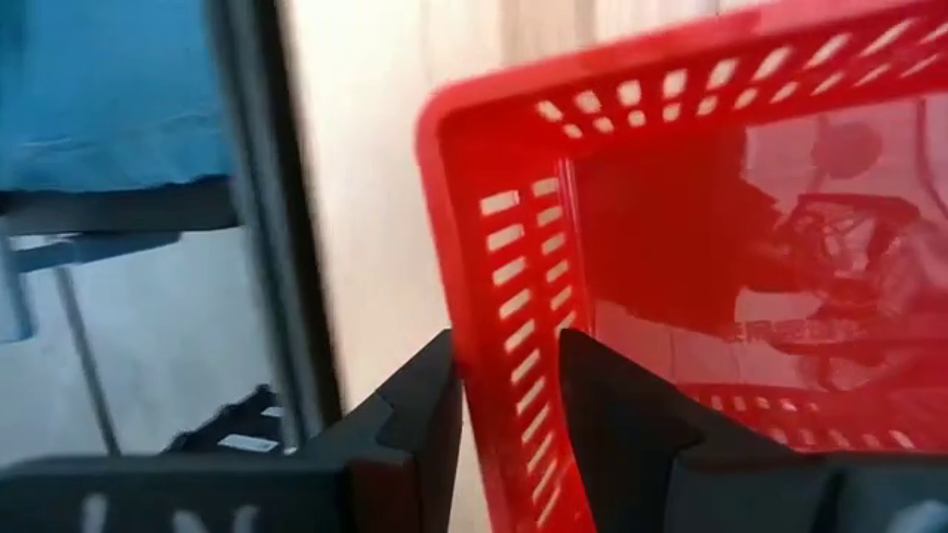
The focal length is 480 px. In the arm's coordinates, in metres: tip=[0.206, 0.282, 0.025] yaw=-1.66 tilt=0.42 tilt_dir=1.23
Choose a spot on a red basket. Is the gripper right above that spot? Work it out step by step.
Red basket: at (507, 317)
Going straight down, the gripper lands at: (520, 350)
Error right in the image ≈ 0.000 m
Error up in the image ≈ 0.011 m
Image right, in the arm's axes = (cos(yaw), sin(yaw)) = (cos(-1.66), sin(-1.66)) = (-0.089, -0.996)
Image up, in the arm's axes = (-sin(yaw), cos(yaw)) = (0.996, -0.089)
Move = error right × image right + error up × image up = 0.000 × (-0.089, -0.996) + 0.011 × (0.996, -0.089) = (0.011, -0.001) m
Target = tip + move = (0.206, 0.282) + (0.011, -0.001) = (0.217, 0.281) m
Length of the move = √(0.011² + (-0.001)²) = 0.011 m
Lined up (within 0.02 m)? 0.011 < 0.02, so yes
